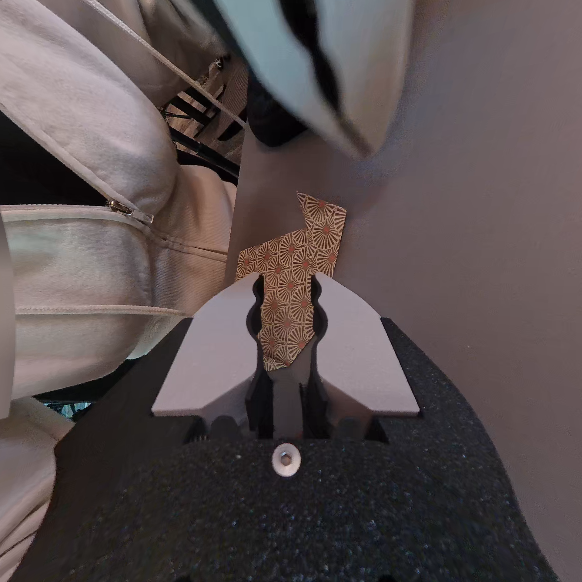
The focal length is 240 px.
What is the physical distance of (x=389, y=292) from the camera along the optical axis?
0.12m

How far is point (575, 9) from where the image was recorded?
0.279 feet

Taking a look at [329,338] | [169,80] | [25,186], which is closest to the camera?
[329,338]

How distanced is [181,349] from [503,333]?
0.365 feet

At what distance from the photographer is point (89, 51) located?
193mm

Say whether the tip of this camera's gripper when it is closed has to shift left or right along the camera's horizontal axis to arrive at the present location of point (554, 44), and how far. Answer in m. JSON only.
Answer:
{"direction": "right", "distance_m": 0.096}

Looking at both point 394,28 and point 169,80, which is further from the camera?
point 169,80

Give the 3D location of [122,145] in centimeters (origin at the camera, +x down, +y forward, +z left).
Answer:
(-11.4, 19.2, 13.2)

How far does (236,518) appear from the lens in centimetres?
4.2

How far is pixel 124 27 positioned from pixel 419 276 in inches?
12.60

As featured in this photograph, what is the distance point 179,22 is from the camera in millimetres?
245

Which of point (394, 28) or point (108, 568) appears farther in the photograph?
point (394, 28)

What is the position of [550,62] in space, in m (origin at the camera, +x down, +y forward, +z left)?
(-0.082, 0.088, -0.093)

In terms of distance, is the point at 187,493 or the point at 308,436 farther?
the point at 308,436

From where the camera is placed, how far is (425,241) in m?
0.11

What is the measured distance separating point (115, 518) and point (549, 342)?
4.76 inches

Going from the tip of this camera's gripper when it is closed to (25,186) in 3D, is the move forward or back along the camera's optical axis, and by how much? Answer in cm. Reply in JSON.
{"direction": "forward", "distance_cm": 2.5}

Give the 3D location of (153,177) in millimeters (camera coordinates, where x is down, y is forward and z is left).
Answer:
(-99, 213, 120)

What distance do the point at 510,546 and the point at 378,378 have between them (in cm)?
3.7

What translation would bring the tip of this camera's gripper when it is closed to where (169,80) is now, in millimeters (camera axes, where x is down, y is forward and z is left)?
(-232, 134, 137)

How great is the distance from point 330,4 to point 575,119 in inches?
3.47

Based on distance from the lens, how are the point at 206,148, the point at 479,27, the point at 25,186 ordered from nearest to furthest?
the point at 479,27 < the point at 25,186 < the point at 206,148

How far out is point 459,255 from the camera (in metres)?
0.10

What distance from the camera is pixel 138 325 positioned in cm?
22.8

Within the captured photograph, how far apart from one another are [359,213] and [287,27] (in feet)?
0.27

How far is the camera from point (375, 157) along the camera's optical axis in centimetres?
13.4

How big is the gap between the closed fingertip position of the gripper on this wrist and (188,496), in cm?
11.1
